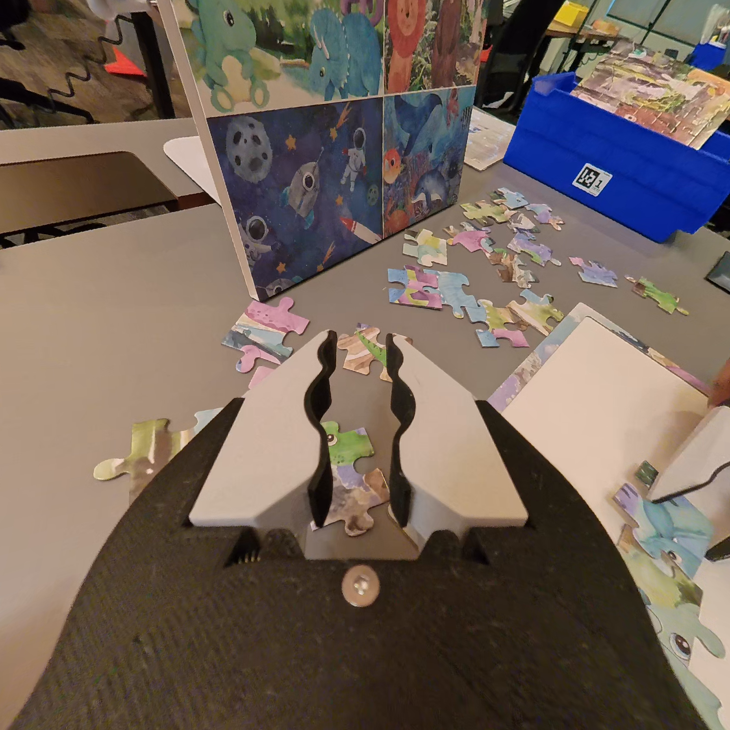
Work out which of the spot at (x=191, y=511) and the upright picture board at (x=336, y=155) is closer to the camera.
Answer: the spot at (x=191, y=511)
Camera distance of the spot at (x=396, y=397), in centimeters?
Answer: 10.9 centimeters
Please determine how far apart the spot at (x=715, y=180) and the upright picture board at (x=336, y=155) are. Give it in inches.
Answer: 18.7 inches
